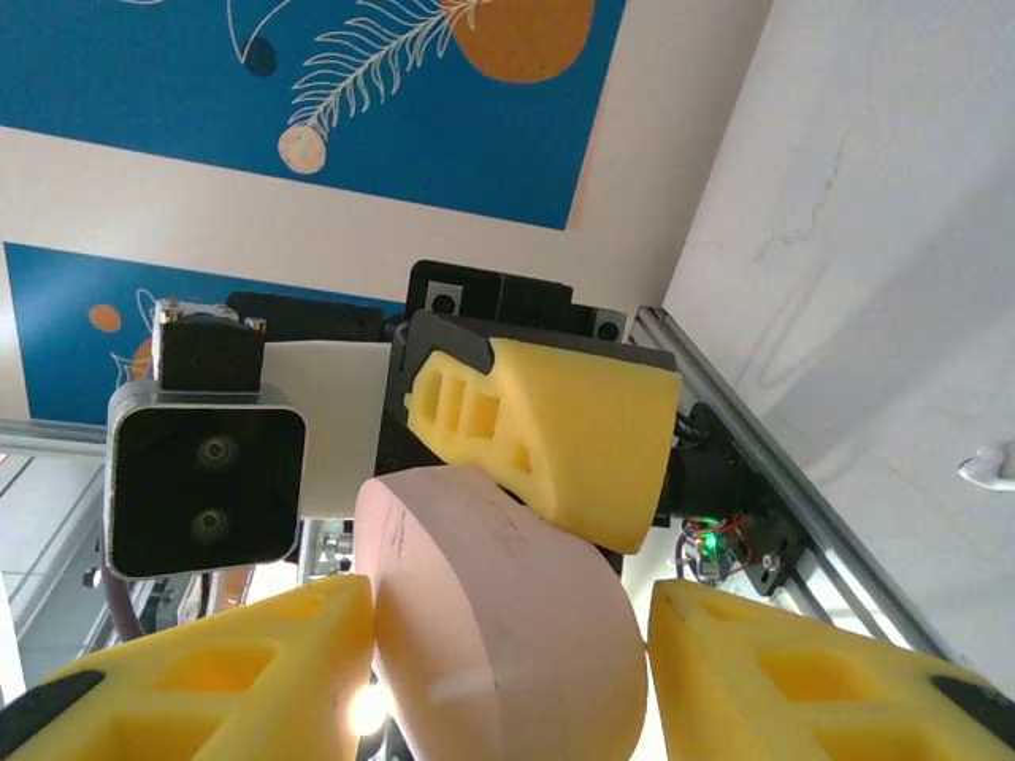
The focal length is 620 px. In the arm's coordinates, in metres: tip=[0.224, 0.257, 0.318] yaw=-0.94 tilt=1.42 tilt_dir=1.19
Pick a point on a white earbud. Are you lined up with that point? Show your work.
White earbud: pixel (980, 468)
Spot straight below the gripper: (513, 603)
Error right in the picture ~ -0.137 m, after correcting for the viewing angle (in raw pixels, the point is right of the landing spot)
Error up in the picture ~ 0.111 m
Picture right, in the arm's axes = (cos(yaw), sin(yaw)) = (cos(-0.94), sin(-0.94)) = (0.590, -0.808)
Picture up, in the arm's axes = (-sin(yaw), cos(yaw)) = (0.808, 0.590)
Move = error right * picture right + error up * picture up = -0.137 * (0.590, -0.808) + 0.111 * (0.808, 0.590) = (0.009, 0.176) m
Target = tip + move = (0.224, 0.257) + (0.009, 0.176) = (0.233, 0.433) m
Distance to move = sqrt(0.009**2 + 0.176**2) = 0.176 m
Lined up (within 0.02 m)? 0.176 >= 0.02, so no
